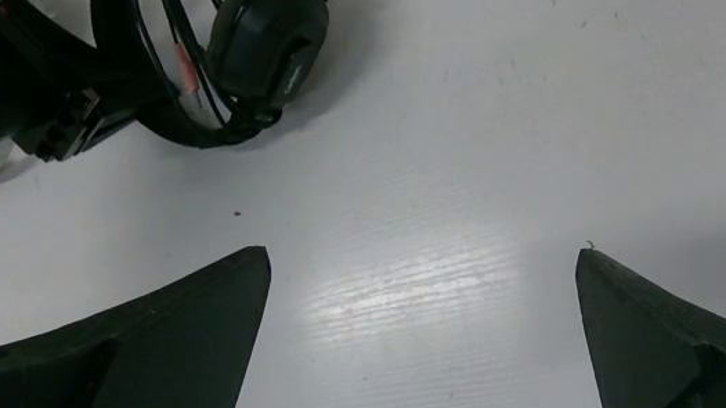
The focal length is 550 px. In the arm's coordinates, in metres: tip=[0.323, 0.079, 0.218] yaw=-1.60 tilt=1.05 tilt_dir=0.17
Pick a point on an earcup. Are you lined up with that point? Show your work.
Earcup: at (270, 24)
Going straight down, the gripper lands at: (538, 267)
Offset right in the picture ≈ -0.141 m
Offset up in the picture ≈ 0.143 m
Picture right, in the arm's axes = (cos(yaw), sin(yaw)) = (cos(-1.60), sin(-1.60)) = (-0.029, -1.000)
Picture up, in the arm's axes = (-sin(yaw), cos(yaw)) = (1.000, -0.029)
Move = offset right * picture right + offset up * picture up = -0.141 * (-0.029, -1.000) + 0.143 * (1.000, -0.029) = (0.147, 0.137) m
New position = tip + move = (0.323, 0.079) + (0.147, 0.137) = (0.470, 0.216) m
Length of the move = sqrt(0.147^2 + 0.137^2) = 0.201 m
Lined up (within 0.02 m)? 0.201 >= 0.02, so no
